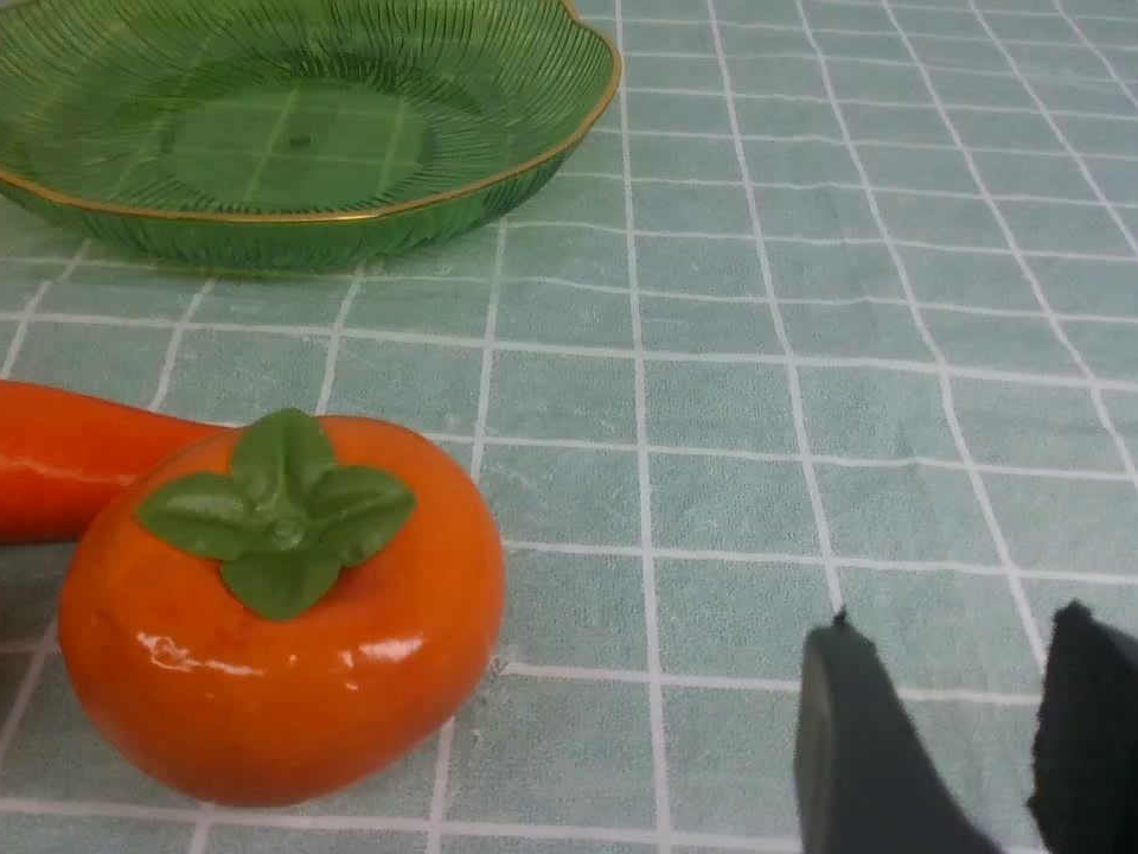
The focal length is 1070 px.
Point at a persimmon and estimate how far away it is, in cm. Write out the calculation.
Location: (283, 591)
Endpoints: (87, 713), (483, 501)
Apparent size = √((483 - 87)² + (713 - 501)²) = 449 px
Actual size ≈ 8.8 cm
Depth = focal length · actual size / apparent size = 1070 · 8.8 / 449 = 21.0 cm
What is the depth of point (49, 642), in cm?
25.8
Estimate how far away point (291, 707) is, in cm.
19.3
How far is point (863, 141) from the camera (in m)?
0.461
